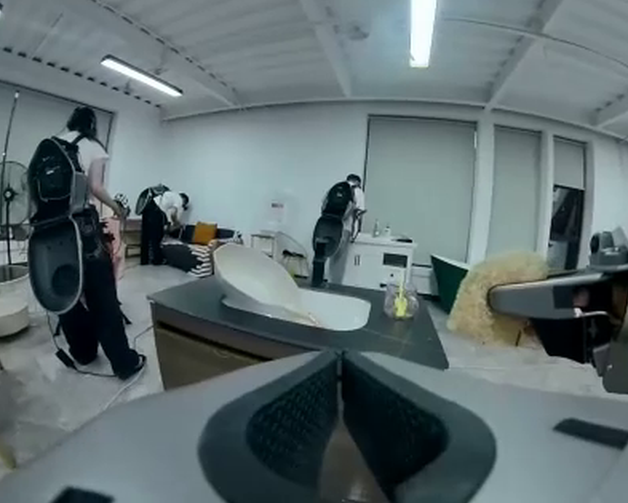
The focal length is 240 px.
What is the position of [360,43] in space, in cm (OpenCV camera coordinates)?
(44.1, -213.2, 194.7)

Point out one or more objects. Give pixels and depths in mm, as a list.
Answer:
- pan [253,281]: 857 mm

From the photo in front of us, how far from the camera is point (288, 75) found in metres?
2.735

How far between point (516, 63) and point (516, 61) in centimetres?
1.6

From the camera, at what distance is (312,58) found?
7.566 feet

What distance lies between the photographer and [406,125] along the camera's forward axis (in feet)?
9.627

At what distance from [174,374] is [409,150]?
3.375 meters

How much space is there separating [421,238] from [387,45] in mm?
2374

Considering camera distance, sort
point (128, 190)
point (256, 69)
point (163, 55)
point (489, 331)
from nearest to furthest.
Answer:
point (489, 331) → point (163, 55) → point (256, 69) → point (128, 190)

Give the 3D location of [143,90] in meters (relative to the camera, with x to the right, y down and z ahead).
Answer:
(-2.892, -2.597, 3.081)

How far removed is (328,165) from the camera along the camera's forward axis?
3241mm

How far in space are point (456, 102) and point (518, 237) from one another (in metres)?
2.036

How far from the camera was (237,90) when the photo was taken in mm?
3200

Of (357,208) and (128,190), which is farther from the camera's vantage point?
(128,190)

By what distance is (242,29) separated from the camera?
1.828 metres

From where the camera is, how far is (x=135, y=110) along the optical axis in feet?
11.327

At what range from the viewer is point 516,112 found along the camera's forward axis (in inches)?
90.57

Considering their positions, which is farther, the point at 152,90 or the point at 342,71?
the point at 152,90
